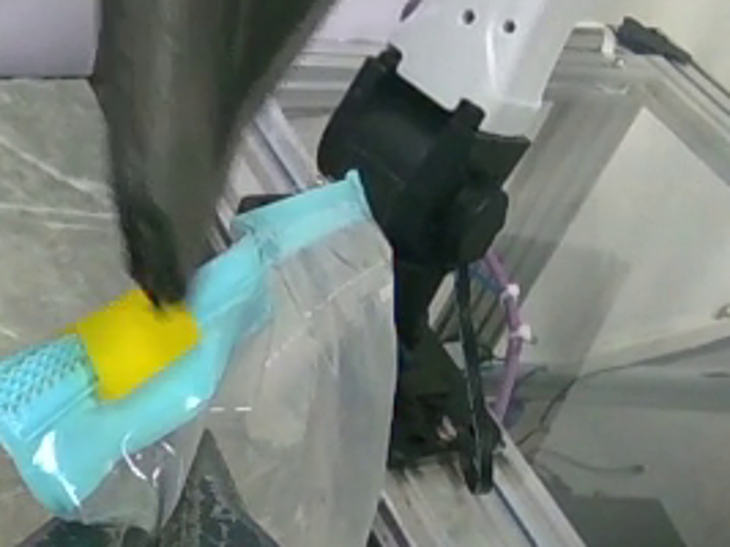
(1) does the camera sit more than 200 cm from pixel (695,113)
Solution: No
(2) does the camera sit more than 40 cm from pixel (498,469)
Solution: Yes
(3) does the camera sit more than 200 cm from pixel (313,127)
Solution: No
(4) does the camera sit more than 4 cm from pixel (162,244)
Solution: Yes
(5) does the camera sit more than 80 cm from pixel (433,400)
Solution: No
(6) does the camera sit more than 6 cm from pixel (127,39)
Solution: Yes
